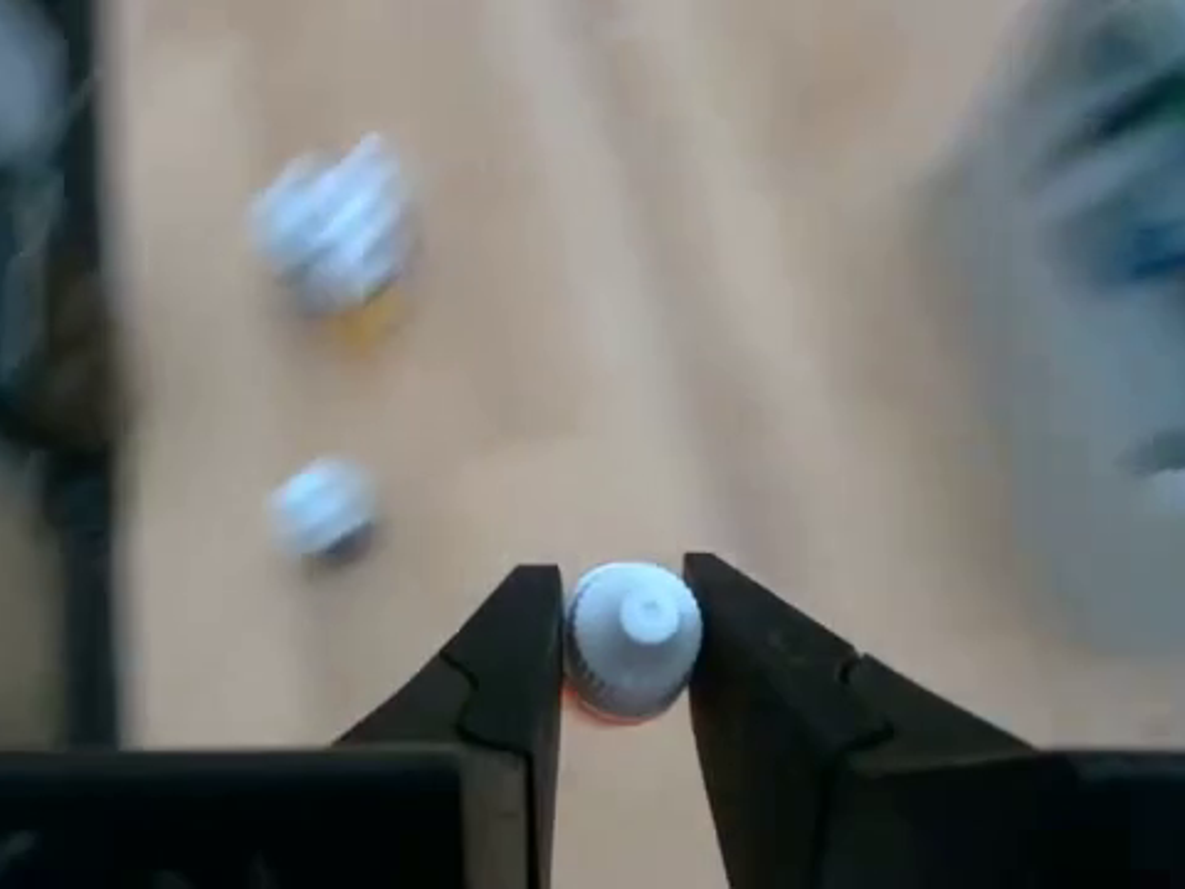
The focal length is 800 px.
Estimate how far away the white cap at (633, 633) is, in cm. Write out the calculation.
Real span ≈ 1.8 cm
Edges: (633, 564), (633, 719)
Span in pixels = 719 − 564 = 155 px
Distance = focal length × real span ÷ span in pixels = 800 × 1.8 ÷ 155 = 9.3 cm
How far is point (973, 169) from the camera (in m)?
0.292
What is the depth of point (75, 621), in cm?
21.0
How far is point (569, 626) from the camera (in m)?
0.089
